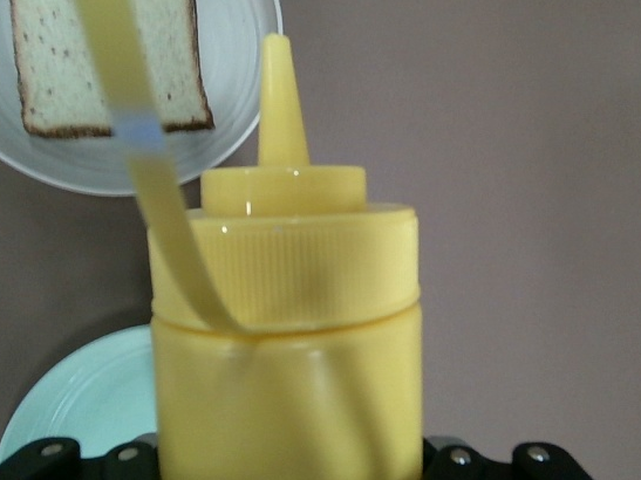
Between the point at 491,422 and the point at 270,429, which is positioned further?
the point at 491,422

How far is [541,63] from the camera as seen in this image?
0.344 meters

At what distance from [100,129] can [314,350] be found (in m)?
0.257

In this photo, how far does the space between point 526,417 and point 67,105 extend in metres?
0.398

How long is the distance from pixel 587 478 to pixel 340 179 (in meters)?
0.081

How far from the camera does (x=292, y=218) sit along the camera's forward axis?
0.078 m

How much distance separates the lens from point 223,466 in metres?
0.086

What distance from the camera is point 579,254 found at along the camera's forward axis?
358mm

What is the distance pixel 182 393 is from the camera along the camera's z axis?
8.6cm

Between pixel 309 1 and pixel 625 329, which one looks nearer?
pixel 309 1

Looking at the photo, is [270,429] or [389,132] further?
[389,132]

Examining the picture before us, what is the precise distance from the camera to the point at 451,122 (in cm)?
33.4

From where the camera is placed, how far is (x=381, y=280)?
0.083 metres

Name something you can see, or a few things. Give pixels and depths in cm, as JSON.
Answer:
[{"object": "yellow squeeze bottle", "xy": [286, 334], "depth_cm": 7.9}]

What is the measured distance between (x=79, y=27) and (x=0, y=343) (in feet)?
0.659

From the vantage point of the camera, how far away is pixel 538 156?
13.68 inches

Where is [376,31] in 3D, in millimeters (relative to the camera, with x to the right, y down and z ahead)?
(40, -149, 321)

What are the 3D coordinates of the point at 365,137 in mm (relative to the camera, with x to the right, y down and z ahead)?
(32, -73, 324)
